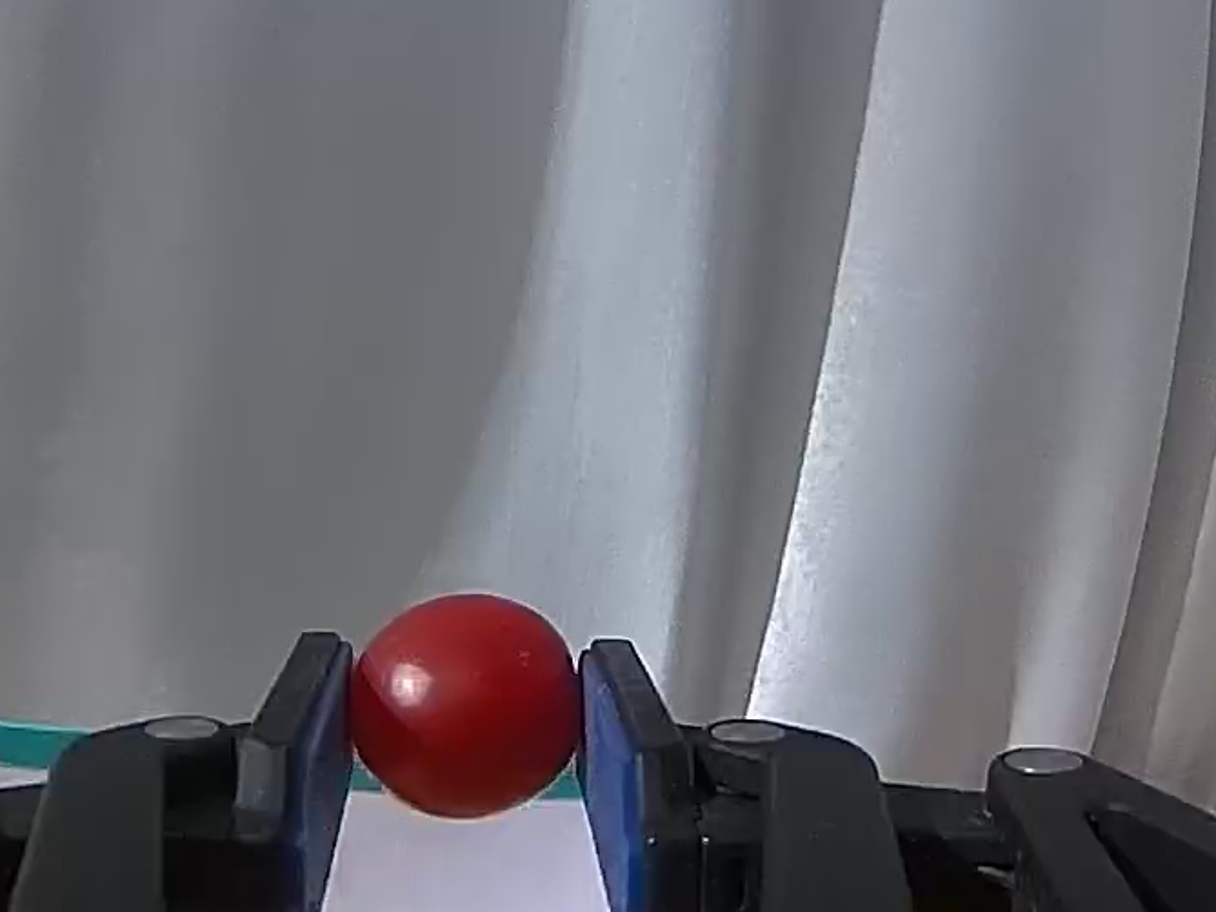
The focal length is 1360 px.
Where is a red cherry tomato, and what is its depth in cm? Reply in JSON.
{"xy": [464, 694], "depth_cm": 13.0}
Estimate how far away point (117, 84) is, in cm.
44.1
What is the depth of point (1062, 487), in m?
0.47
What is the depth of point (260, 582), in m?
0.50
